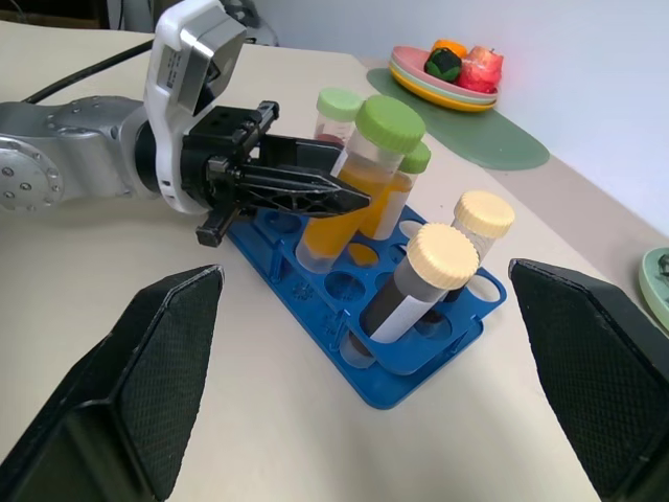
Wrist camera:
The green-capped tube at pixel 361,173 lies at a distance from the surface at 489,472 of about 19.7 cm.
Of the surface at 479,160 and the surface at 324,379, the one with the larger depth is the surface at 479,160.
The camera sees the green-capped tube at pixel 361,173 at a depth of 23.2 cm.
